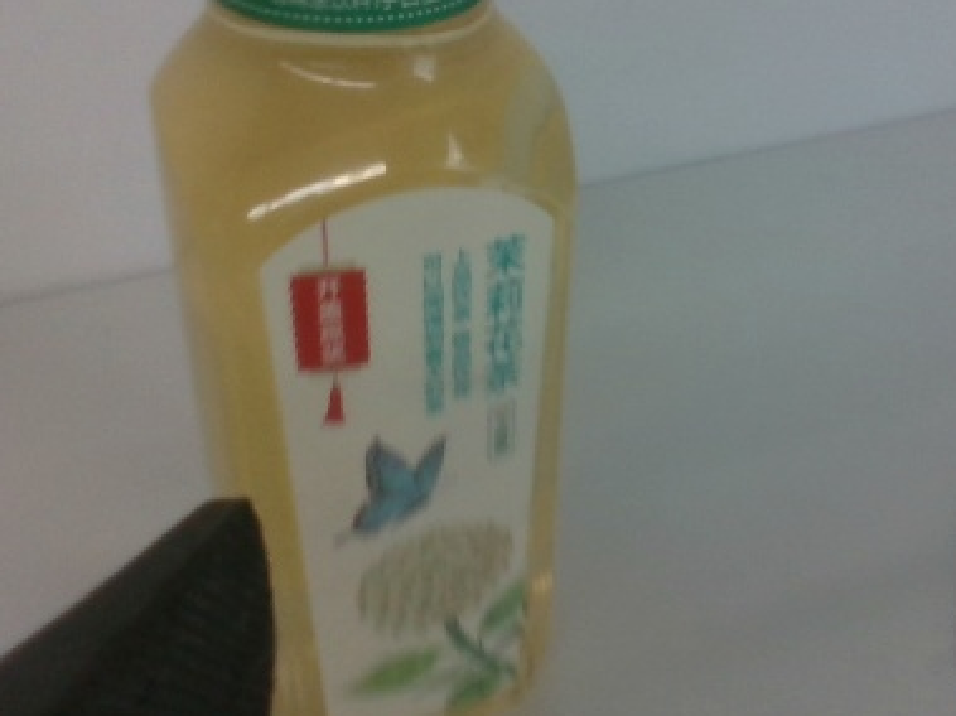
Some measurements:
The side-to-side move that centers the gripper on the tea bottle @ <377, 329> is 34 mm left.
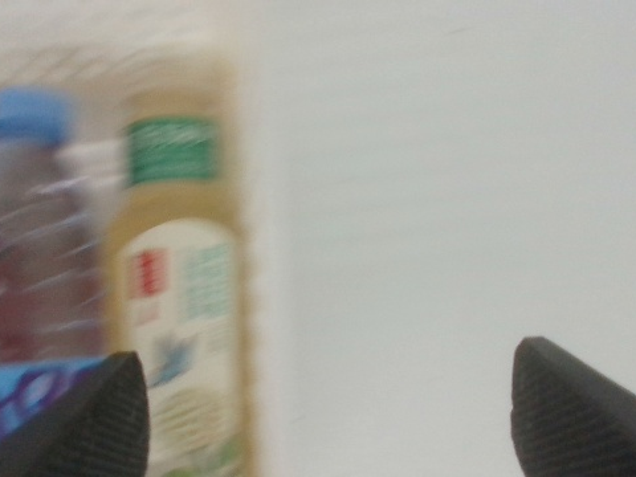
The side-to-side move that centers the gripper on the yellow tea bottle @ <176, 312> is 61 mm left.
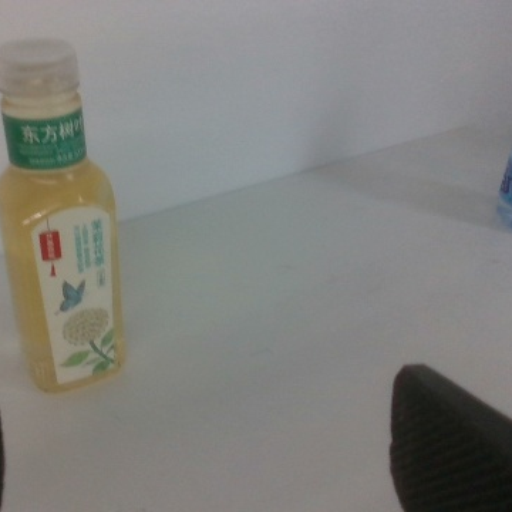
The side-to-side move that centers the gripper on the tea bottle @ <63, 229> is 65 mm left.
